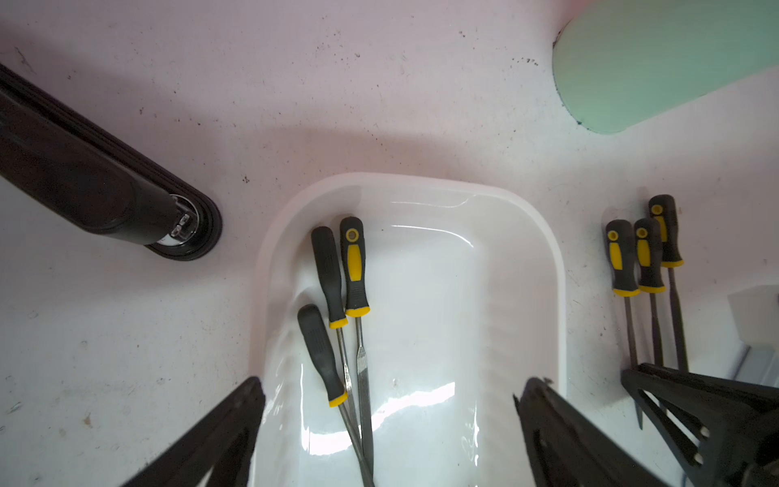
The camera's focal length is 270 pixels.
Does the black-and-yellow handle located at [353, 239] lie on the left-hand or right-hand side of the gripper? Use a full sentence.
To reach the black-and-yellow handle located at [353, 239], the hand has to go left.

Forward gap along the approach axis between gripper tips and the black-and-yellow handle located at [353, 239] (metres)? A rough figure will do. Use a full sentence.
Depth-wise, along the approach, the black-and-yellow handle located at [353, 239] lies in front of the fingers by 0.10 m.

